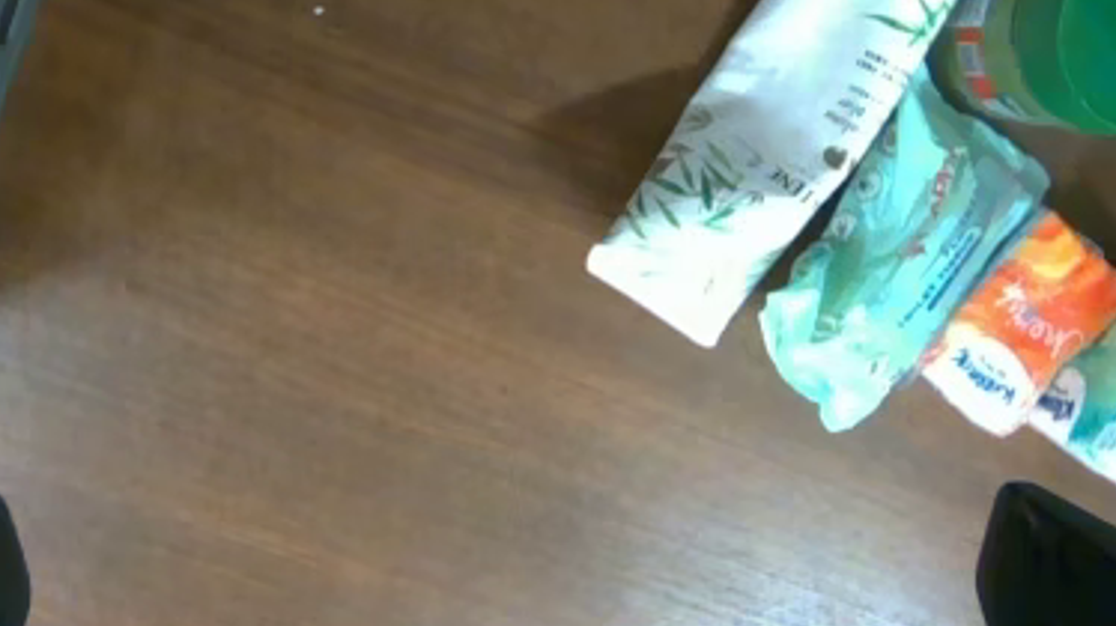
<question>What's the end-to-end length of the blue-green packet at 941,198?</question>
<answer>roughly 11.7 centimetres</answer>
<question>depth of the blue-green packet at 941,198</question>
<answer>roughly 32.9 centimetres</answer>
